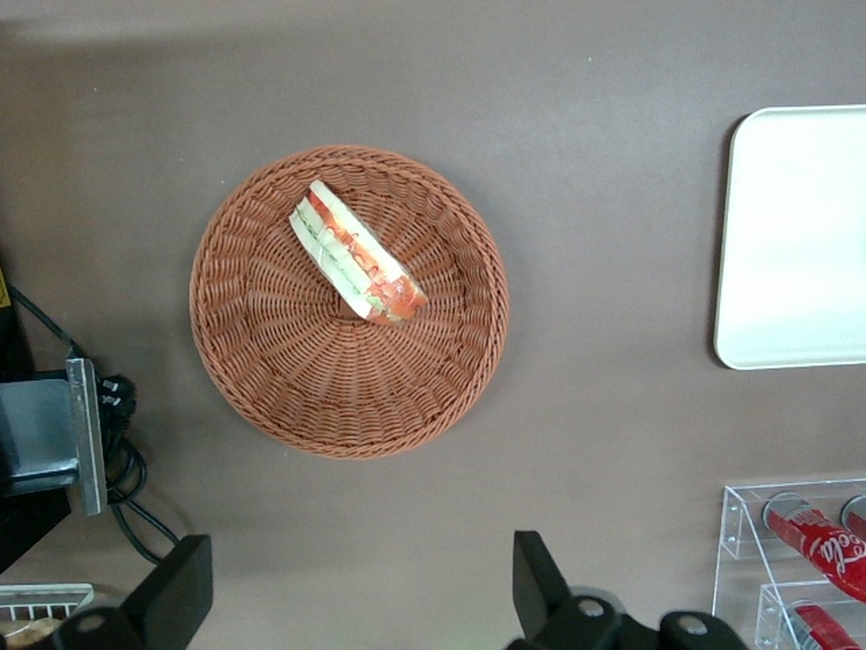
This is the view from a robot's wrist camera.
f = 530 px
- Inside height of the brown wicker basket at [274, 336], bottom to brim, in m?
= 0.04
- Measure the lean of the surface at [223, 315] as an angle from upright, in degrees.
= 28
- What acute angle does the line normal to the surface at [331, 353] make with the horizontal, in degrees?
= 89
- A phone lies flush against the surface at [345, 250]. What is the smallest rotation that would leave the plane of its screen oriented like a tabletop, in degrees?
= 42
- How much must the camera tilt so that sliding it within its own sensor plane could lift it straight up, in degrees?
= 78
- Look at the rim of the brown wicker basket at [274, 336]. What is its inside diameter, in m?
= 0.27
